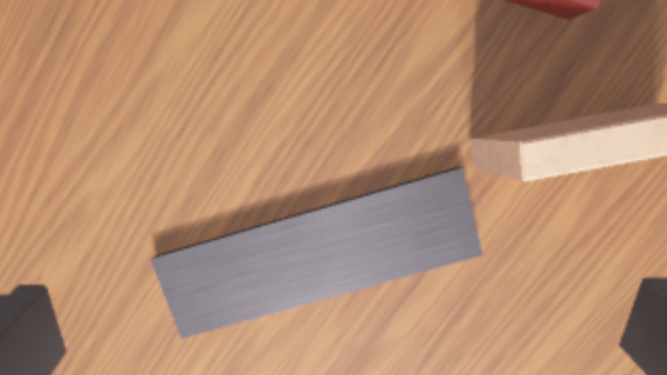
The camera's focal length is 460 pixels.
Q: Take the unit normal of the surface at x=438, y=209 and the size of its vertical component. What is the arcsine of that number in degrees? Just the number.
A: 90
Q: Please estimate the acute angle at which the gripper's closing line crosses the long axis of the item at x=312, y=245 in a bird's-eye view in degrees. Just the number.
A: 16
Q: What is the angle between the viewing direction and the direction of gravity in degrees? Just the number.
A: 7
